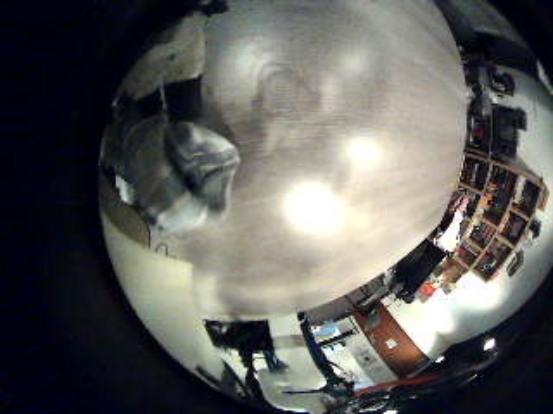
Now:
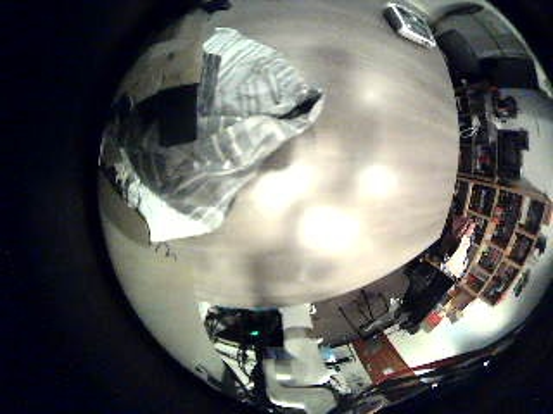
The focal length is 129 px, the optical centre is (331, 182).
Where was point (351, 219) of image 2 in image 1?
[320, 233]
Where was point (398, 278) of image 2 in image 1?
hidden
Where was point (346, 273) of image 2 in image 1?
[326, 288]
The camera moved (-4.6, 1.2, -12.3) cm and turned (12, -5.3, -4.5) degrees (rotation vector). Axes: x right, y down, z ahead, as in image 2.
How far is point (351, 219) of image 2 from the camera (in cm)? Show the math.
Same point in image 1: (320, 233)
Lens distortion: small
Corrected for the turn = (320, 233) rotated by (-12, 5.3, 4.5) degrees = (326, 266)
Parallax in y = 266 - 219 = 47 px
Pixels from centre = 266 - 182 = 84 px
Depth = (focal length * move down - pixels from centre * move ahead) / parallax = (129 * 1.2 - 84 * (-12.3)) / 47 = (154.8 - (-1033.2)) / 47 = 1188 / 47 = 25.3 cm
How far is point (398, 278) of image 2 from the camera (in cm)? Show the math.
Same point in image 1: hidden, so can't triangulate
Estimated depth ~ 155.9 cm
